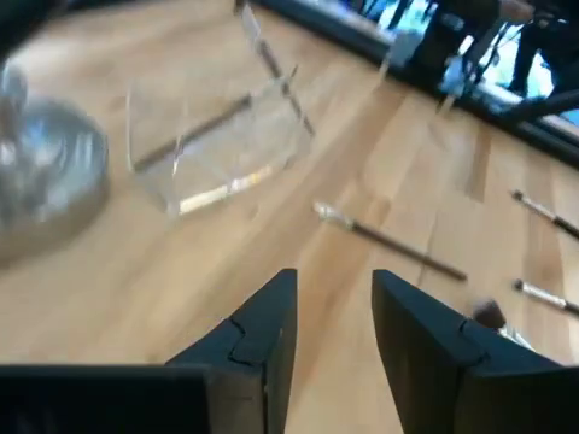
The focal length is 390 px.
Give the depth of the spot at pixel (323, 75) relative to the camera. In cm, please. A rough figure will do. 52 centimetres
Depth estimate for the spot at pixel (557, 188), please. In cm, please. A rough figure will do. 49 centimetres
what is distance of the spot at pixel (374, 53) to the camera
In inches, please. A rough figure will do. 23 inches
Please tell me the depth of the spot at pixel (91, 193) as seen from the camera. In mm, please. 246 millimetres
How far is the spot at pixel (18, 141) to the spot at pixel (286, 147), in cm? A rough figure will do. 22 centimetres
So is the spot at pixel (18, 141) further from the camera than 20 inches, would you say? No
